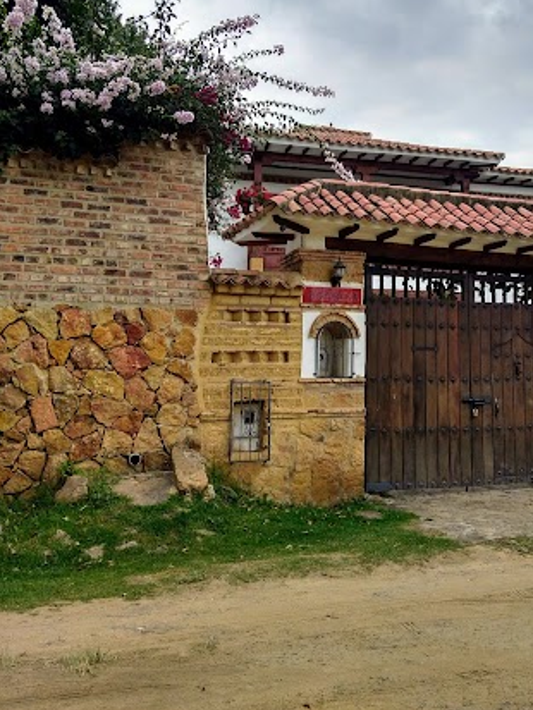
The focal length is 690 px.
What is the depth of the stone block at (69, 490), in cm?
591.4
